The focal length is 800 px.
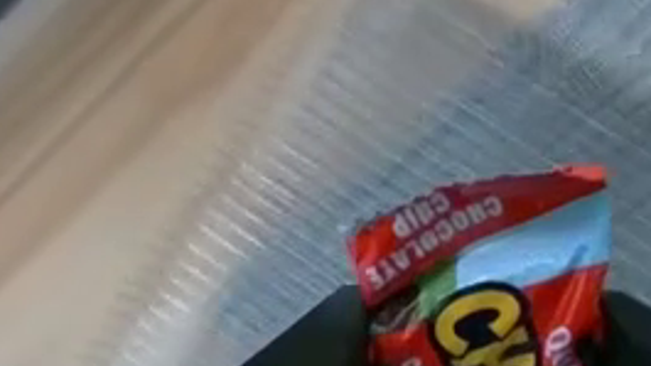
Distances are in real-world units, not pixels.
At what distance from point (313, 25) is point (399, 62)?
16mm

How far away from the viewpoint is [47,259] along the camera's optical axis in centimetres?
15.9

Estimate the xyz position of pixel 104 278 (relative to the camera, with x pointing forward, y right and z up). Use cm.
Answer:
(15.6, -4.1, -1.8)

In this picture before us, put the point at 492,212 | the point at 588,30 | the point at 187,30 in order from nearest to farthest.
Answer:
the point at 492,212 → the point at 588,30 → the point at 187,30

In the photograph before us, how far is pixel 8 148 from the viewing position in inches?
6.26

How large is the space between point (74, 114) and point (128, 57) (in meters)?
0.015

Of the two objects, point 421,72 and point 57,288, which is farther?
point 57,288

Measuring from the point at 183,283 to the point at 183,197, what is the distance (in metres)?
0.016

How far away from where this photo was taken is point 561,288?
3.59 inches

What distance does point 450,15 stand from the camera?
0.434 ft

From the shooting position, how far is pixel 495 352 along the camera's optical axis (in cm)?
9.3

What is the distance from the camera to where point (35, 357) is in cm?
16.3

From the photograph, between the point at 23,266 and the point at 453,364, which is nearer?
the point at 453,364

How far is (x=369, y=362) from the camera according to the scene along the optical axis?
0.312 feet

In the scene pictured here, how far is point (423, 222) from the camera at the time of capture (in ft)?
0.315

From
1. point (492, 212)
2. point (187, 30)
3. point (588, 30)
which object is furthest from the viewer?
point (187, 30)

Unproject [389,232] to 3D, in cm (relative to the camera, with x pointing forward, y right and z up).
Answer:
(9.8, 0.8, -0.6)

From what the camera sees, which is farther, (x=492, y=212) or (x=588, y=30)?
(x=588, y=30)

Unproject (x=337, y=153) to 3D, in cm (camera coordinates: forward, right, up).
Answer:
(13.9, 0.3, 0.5)

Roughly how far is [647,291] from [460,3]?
0.188ft

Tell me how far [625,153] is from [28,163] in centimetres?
11.0

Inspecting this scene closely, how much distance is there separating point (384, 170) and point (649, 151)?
0.044m

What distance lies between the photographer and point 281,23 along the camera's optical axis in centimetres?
14.1
